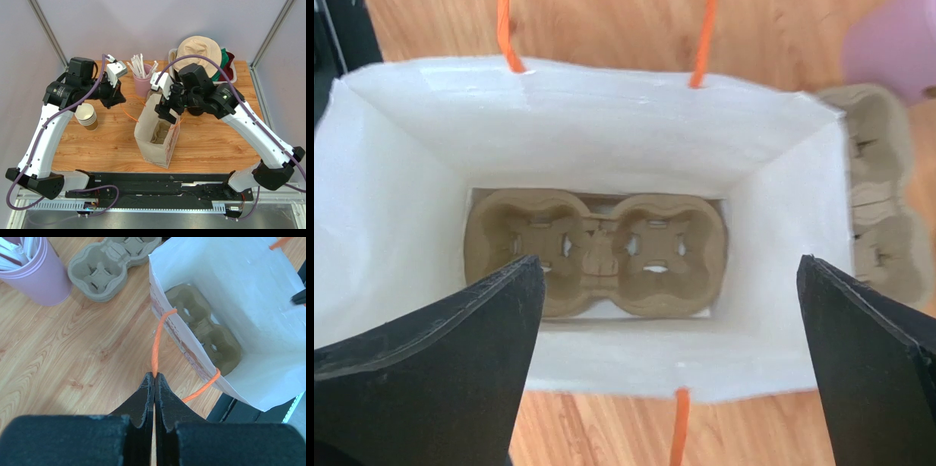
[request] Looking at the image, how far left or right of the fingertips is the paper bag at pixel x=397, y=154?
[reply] left 134mm
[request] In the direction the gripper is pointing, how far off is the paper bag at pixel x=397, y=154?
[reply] 90mm
